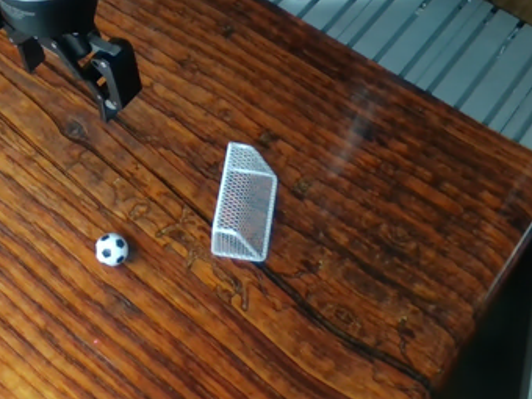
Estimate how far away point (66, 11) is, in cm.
51.6
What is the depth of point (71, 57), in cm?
56.6
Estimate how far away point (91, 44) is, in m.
0.551
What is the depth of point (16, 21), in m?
0.524
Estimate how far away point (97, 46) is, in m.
0.546
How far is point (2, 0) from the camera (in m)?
0.515
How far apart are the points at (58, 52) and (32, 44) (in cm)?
8.8
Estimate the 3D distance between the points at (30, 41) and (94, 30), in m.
0.106
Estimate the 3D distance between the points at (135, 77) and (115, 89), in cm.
2.2
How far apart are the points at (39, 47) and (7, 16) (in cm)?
12.2
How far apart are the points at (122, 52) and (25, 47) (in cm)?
13.0
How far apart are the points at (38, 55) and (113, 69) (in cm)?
13.9
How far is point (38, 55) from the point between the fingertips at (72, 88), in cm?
4.5
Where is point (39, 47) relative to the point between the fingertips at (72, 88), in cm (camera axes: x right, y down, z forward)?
-3.0, -3.7, 0.2
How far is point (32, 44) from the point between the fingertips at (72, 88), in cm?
5.2
